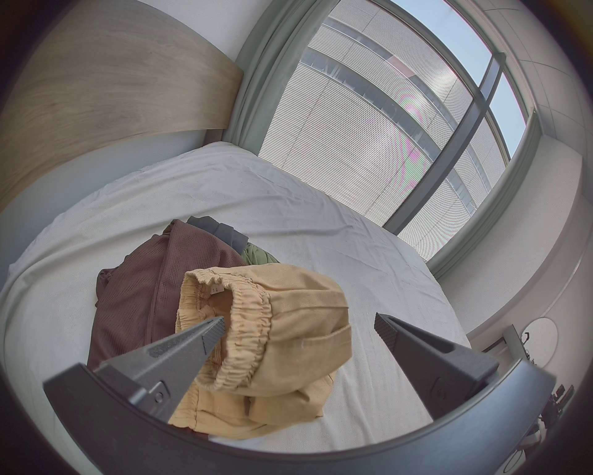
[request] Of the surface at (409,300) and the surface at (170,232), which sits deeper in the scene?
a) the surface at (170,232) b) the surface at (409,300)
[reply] b
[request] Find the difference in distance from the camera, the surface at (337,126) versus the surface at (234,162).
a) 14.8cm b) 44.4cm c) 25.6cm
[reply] c
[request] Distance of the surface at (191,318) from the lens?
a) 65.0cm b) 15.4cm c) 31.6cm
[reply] b
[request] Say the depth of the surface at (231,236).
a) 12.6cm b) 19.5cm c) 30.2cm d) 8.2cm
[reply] c
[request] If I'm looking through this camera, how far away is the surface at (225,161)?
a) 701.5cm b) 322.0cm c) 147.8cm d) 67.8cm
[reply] d
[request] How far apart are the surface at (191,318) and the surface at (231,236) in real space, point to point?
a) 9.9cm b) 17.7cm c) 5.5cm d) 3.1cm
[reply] b
